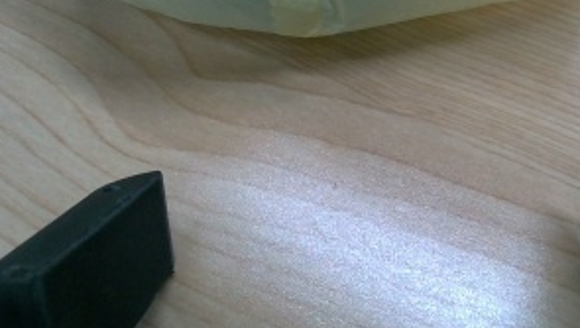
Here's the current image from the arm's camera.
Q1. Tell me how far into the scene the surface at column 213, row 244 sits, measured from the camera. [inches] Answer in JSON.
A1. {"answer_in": 4.2}

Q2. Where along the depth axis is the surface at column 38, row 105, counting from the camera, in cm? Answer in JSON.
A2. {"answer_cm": 12.9}

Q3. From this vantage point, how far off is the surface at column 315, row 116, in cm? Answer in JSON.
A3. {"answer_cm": 11.8}

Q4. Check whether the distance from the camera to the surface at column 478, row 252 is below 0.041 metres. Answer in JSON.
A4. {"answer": false}

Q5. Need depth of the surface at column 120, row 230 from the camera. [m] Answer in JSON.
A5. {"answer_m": 0.075}

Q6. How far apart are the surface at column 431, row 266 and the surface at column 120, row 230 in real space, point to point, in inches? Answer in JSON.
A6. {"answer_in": 2.6}

